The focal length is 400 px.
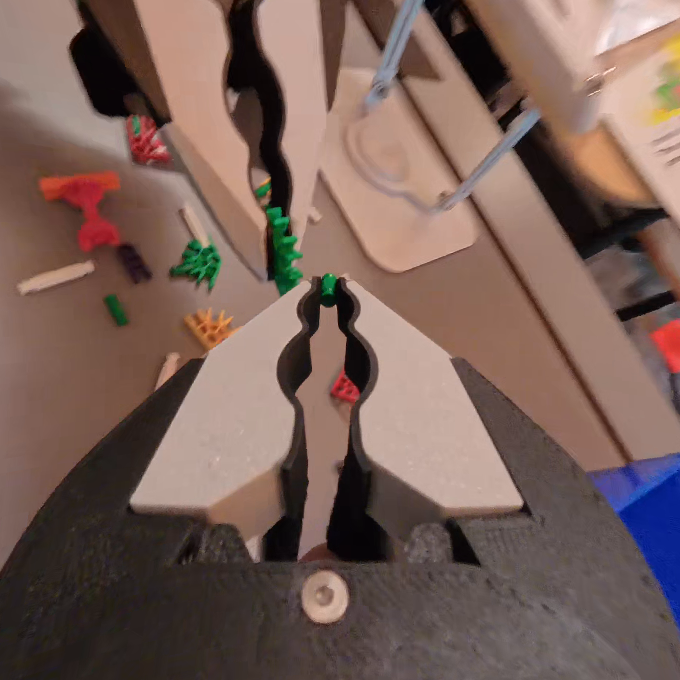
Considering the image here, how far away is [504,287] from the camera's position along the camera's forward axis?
422 millimetres

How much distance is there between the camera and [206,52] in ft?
0.391

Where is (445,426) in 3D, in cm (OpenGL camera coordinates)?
(2.0, -1.6, -7.9)

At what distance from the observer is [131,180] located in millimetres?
242

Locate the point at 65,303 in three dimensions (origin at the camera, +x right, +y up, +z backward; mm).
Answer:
(-142, 20, -201)

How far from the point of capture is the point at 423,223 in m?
0.382

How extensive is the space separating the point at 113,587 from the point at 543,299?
484 millimetres

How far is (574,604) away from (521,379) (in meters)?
0.355

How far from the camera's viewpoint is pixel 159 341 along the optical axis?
220mm

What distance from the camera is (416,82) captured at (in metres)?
0.482

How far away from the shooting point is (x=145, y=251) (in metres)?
0.232

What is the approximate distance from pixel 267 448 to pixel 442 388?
3.9cm

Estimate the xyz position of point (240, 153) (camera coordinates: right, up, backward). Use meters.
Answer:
(-0.034, 0.064, -0.133)

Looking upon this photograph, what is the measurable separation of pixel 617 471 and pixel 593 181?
21.3cm

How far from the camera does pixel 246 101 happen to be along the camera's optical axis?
165 mm

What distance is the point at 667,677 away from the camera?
5.0 centimetres

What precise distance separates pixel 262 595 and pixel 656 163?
0.914 feet
